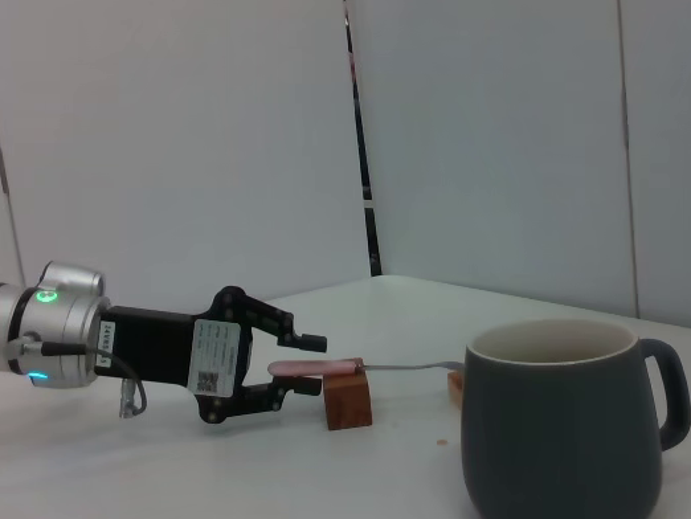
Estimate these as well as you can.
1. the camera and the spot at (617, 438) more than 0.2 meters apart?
Yes
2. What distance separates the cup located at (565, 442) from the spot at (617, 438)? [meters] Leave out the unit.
0.022
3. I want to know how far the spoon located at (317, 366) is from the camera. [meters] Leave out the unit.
0.568
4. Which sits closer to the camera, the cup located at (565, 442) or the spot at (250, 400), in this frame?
cup located at (565, 442)
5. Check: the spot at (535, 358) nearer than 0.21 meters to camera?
No
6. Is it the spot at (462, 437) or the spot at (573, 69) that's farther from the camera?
spot at (573, 69)
